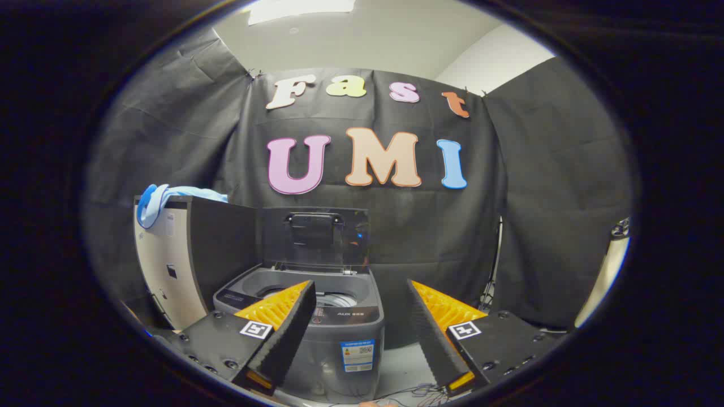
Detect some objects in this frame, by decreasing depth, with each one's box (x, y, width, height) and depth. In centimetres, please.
orange letter: [442, 92, 27, 26], 85.6 cm
purple letter: [389, 82, 31, 21], 82.2 cm
blue letter: [437, 139, 30, 50], 79.2 cm
orange letter: [266, 75, 50, 35], 75.6 cm
purple letter: [267, 135, 64, 59], 73.5 cm
orange letter: [346, 128, 75, 59], 73.1 cm
gray washing machine: [213, 207, 171, 197], 53.7 cm

